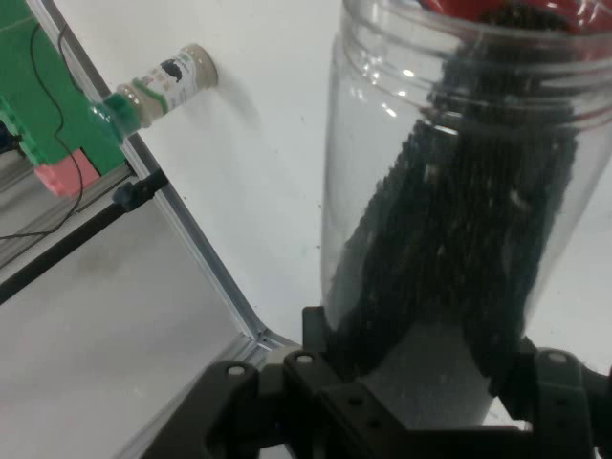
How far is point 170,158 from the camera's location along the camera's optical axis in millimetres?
684

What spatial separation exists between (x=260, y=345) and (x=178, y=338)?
1.059 ft

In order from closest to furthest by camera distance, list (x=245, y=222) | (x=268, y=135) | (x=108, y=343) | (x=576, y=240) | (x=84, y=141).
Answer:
(x=576, y=240) → (x=268, y=135) → (x=245, y=222) → (x=108, y=343) → (x=84, y=141)

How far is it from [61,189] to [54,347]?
1.106 meters

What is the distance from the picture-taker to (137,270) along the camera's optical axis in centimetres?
171.7

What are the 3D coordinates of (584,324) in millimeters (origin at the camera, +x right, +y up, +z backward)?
(174, -59, -365)

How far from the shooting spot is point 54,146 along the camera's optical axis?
94.31 inches

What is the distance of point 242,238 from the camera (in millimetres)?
687

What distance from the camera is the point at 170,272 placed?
1.617 meters

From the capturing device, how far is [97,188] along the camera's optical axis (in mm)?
2508

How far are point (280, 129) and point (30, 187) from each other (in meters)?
2.844

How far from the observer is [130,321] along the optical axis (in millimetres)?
1479

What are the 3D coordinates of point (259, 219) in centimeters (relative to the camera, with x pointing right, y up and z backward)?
(-4.9, 1.1, -61.7)

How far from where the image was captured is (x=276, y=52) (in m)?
0.408

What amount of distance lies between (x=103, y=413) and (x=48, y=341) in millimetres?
464

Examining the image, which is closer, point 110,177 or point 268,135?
point 268,135

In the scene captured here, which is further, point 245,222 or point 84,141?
point 84,141

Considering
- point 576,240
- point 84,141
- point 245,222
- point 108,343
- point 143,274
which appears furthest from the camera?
point 84,141

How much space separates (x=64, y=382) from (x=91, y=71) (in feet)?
2.701

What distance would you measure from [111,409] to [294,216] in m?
0.854

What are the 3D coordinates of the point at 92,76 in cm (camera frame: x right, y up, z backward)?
(-31.3, 22.7, -85.7)

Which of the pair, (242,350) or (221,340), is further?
(221,340)

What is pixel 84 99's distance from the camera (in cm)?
243.4
